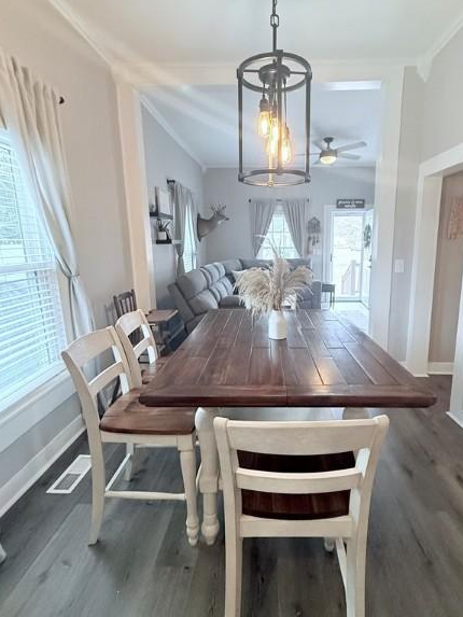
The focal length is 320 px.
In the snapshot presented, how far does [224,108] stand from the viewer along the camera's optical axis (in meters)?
3.91

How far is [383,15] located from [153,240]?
9.87ft

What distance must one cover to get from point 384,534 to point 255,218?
642cm

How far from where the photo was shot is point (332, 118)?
4.15 m

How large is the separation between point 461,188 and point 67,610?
3834 mm

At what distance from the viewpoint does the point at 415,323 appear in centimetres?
294

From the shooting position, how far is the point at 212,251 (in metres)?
7.36

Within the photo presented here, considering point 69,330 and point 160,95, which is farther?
point 160,95

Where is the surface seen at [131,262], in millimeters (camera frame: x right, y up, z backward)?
(-993, 477, -3386)

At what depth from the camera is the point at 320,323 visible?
81.6 inches

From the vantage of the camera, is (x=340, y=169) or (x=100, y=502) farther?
(x=340, y=169)

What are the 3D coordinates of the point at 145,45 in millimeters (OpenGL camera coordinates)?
(-682, 2153, -2690)

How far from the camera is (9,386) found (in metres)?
1.92

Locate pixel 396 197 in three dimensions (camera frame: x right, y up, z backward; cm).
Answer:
(156, 104, -287)

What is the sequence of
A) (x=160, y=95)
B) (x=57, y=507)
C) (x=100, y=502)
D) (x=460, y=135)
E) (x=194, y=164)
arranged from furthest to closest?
(x=194, y=164) > (x=160, y=95) > (x=460, y=135) > (x=57, y=507) > (x=100, y=502)

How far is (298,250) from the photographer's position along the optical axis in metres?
7.08

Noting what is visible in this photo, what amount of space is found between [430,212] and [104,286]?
2954 millimetres

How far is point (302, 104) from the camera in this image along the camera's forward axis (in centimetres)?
379

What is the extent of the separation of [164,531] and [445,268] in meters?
3.11

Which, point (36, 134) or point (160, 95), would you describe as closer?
point (36, 134)

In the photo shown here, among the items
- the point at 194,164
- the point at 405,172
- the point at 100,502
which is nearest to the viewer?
the point at 100,502

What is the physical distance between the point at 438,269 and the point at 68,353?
10.4 ft

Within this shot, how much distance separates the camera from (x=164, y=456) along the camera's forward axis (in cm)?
213
